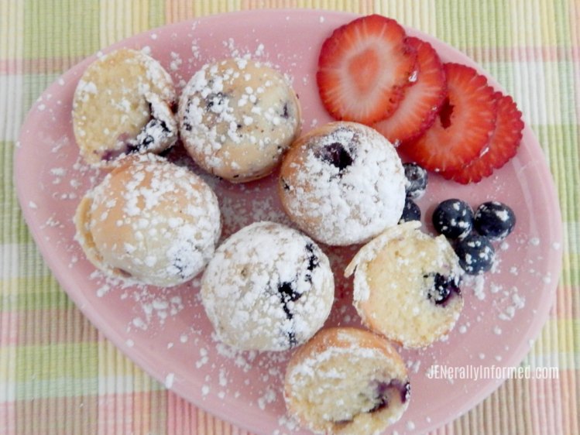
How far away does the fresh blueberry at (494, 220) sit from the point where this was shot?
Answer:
30 centimeters
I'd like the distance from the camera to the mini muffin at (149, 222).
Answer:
27 centimeters
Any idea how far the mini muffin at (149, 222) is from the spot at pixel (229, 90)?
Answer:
5 centimeters
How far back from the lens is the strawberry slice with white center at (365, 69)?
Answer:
30 centimeters
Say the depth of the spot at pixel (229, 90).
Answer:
28 centimeters
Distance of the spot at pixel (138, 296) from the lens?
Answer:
29 centimeters
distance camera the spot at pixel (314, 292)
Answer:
27 centimeters
